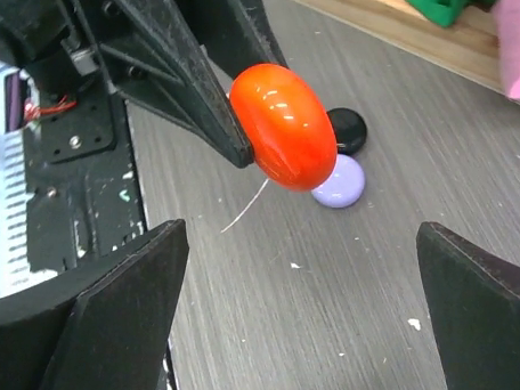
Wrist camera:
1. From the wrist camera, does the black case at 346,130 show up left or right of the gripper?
right
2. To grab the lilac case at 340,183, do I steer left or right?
right
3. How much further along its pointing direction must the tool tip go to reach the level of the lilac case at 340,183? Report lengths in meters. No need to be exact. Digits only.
0.16
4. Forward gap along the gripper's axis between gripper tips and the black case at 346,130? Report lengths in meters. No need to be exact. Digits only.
0.21
